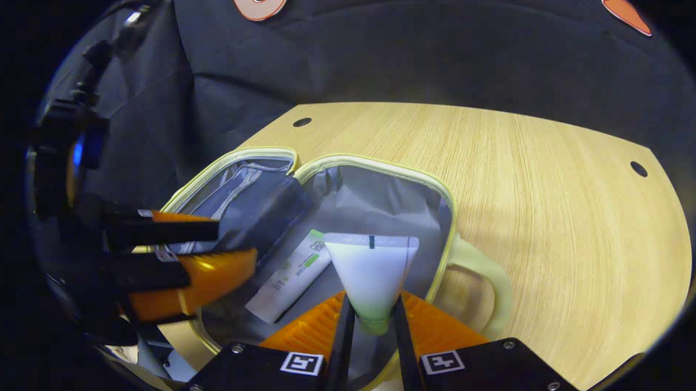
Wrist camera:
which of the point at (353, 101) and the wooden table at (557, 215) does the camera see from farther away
the point at (353, 101)
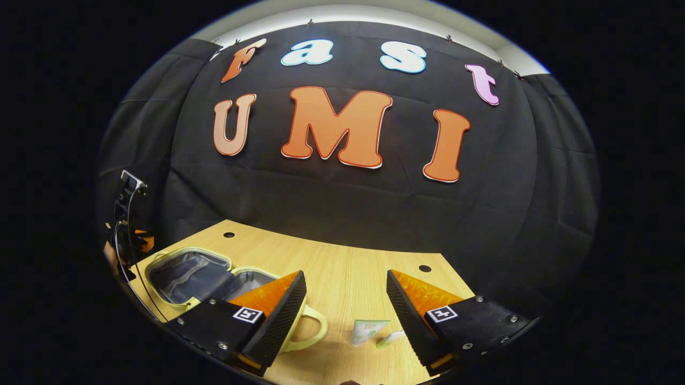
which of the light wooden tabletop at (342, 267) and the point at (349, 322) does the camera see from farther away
the light wooden tabletop at (342, 267)
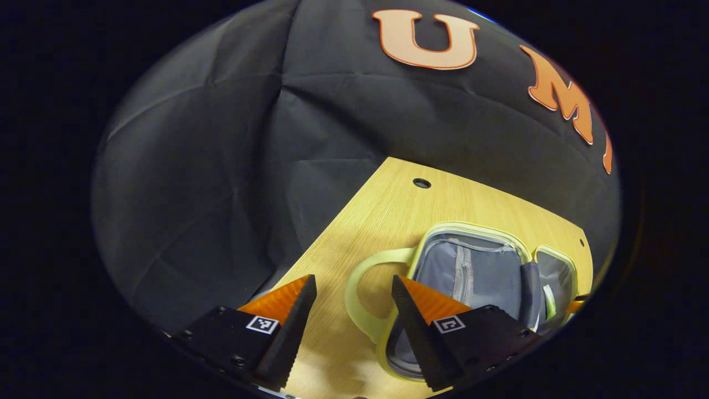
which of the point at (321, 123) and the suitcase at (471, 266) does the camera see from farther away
the point at (321, 123)
